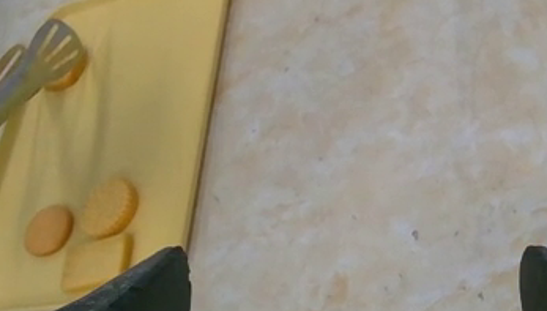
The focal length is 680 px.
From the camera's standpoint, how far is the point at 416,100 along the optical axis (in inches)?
17.63

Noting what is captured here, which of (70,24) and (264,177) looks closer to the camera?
(264,177)

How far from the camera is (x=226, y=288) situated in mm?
455

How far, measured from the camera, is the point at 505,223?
0.376m

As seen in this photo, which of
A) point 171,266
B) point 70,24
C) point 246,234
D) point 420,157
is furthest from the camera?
point 70,24

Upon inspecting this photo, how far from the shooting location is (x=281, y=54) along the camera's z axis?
0.533 meters

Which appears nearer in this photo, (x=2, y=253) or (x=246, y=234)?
(x=246, y=234)

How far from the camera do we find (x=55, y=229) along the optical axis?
552 mm

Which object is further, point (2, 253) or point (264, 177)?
point (2, 253)

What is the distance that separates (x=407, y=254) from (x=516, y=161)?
85 mm

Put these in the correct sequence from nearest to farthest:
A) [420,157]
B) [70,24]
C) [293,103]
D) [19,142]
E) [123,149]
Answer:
[420,157] < [293,103] < [123,149] < [19,142] < [70,24]

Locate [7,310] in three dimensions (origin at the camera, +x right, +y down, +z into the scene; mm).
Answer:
(-198, 117, 543)

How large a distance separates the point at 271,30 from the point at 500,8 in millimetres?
184

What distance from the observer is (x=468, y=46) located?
1.466 ft

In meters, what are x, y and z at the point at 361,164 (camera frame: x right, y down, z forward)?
(0.059, 0.006, 0.446)

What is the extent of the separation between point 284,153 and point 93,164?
0.582ft

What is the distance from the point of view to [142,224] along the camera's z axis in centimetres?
51.6

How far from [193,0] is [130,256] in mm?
236

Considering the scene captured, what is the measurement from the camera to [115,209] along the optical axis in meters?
0.522

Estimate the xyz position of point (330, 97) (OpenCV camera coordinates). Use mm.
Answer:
(42, -41, 487)

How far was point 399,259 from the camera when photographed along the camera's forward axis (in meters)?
0.400

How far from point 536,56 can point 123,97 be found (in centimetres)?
34.4

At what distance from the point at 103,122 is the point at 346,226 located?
0.260 m
